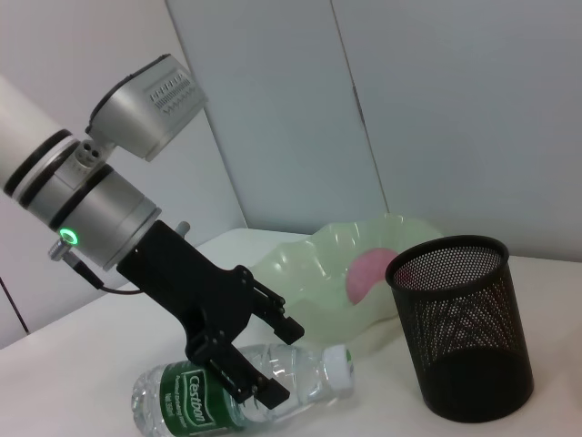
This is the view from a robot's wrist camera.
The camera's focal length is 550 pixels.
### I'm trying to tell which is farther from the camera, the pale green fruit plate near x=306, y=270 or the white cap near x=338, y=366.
The pale green fruit plate

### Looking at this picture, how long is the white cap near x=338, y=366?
About 0.035 meters

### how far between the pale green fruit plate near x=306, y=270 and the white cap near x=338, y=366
About 0.223 meters

